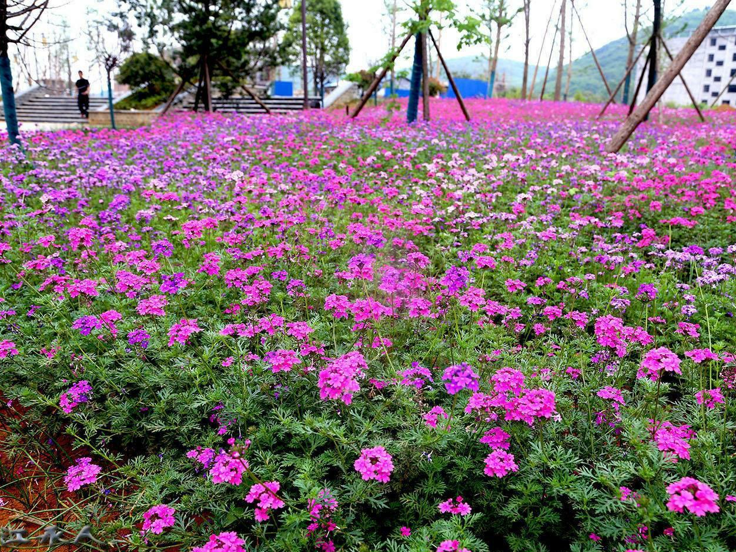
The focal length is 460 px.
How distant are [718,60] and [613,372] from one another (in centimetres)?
9876

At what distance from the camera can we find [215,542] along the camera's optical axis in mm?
2097

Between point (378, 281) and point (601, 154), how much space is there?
25.9 ft

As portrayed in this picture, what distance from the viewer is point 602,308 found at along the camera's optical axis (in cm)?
438

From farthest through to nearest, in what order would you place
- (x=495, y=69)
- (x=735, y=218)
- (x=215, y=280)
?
(x=495, y=69)
(x=735, y=218)
(x=215, y=280)

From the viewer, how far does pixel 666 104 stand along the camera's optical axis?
33210 millimetres

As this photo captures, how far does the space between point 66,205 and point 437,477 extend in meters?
6.54

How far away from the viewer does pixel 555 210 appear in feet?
20.1

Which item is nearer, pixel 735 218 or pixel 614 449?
pixel 614 449

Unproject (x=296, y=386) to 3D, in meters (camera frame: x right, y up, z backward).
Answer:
(-0.48, -0.74, -3.10)

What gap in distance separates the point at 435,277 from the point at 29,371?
3.59 meters

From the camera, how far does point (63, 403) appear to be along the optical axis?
9.54 ft

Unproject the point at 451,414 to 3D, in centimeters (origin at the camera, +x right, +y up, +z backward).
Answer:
(46, -76, -253)

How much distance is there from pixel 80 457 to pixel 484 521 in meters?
2.73

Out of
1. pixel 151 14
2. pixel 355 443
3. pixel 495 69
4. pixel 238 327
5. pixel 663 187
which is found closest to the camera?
pixel 355 443

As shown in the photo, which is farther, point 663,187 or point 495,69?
point 495,69

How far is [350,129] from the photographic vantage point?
12745 mm

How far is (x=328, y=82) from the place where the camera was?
131 feet

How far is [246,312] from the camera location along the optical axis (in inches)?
148

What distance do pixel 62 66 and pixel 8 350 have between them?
70.6 m

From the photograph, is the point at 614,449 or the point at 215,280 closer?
the point at 614,449

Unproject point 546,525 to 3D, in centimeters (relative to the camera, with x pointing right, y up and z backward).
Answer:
(96, -135, -251)

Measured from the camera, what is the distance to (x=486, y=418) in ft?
8.72
